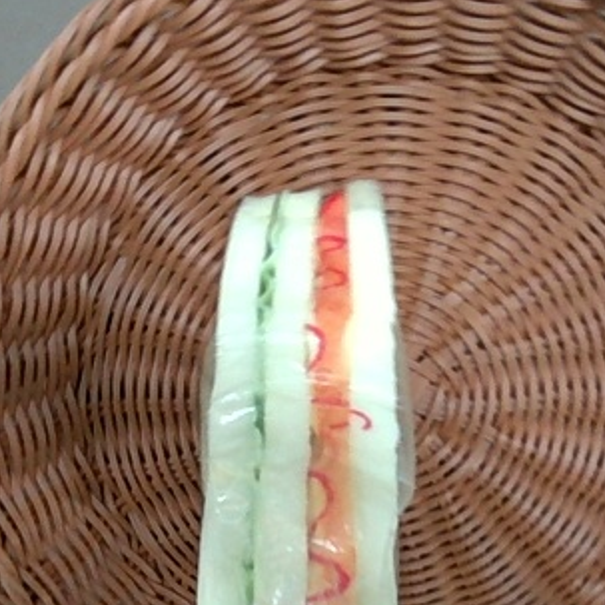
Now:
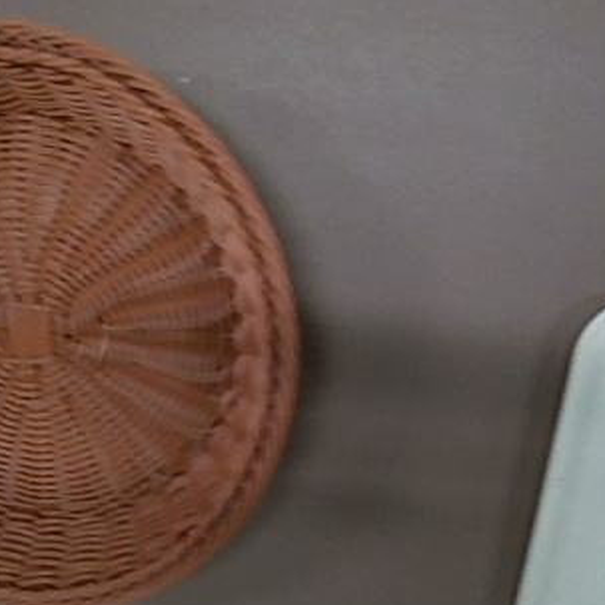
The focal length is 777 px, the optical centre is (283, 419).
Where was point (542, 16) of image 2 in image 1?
out of view
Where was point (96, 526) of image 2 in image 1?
out of view
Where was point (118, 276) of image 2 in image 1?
[541, 371]
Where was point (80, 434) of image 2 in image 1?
hidden
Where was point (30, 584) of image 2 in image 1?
out of view
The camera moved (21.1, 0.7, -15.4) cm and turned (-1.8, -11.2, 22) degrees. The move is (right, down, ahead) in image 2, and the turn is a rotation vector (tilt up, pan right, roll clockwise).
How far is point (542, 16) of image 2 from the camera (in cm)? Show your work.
Same point in image 1: out of view, so can't triangulate
Depth by eye ≈ 35.3 cm
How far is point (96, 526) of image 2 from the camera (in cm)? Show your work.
Same point in image 1: out of view, so can't triangulate
Depth by eye ≈ 44.0 cm
